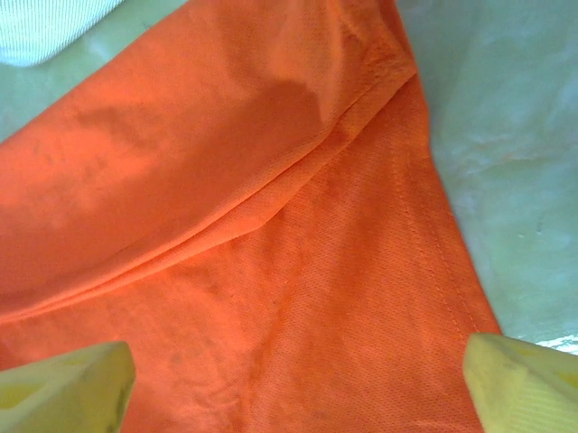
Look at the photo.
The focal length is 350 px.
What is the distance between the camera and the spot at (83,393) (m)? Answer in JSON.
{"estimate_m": 0.074}
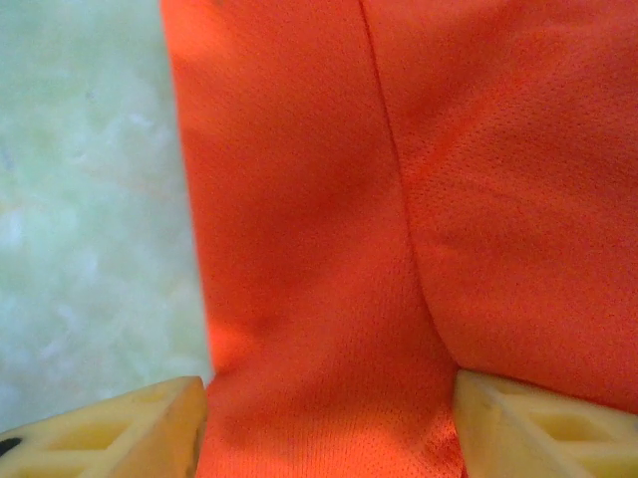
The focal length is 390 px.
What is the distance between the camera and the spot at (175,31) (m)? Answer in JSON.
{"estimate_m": 0.118}
